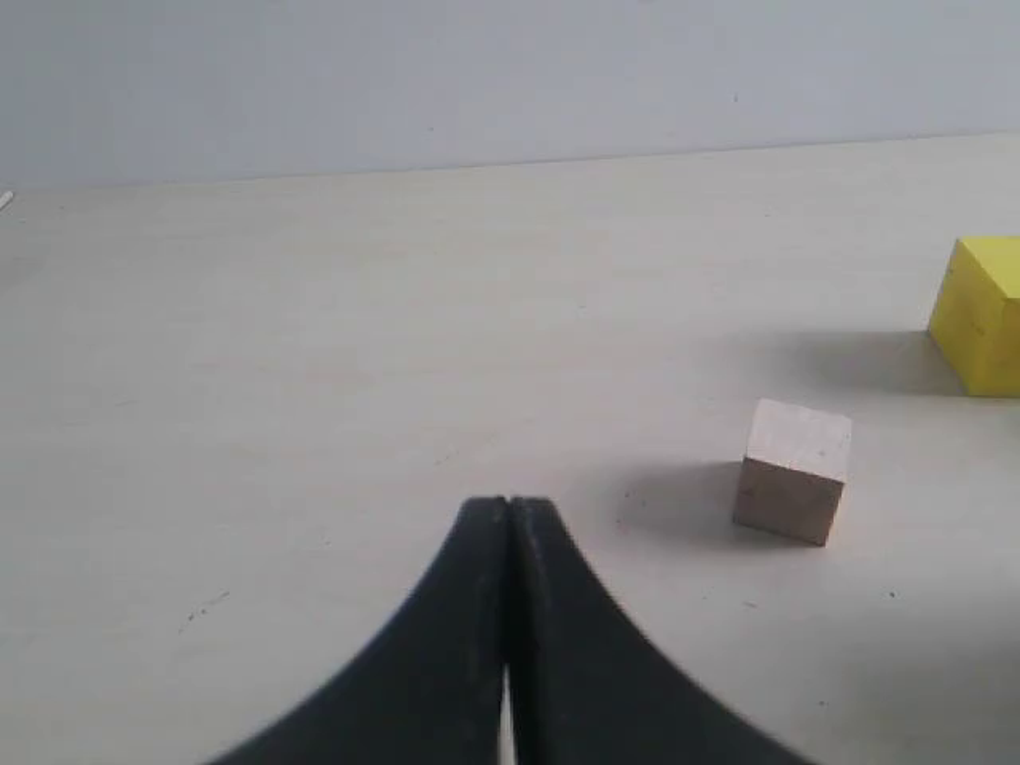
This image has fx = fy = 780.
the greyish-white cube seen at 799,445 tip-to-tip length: 5.4 centimeters
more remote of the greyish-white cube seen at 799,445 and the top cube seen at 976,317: the top cube
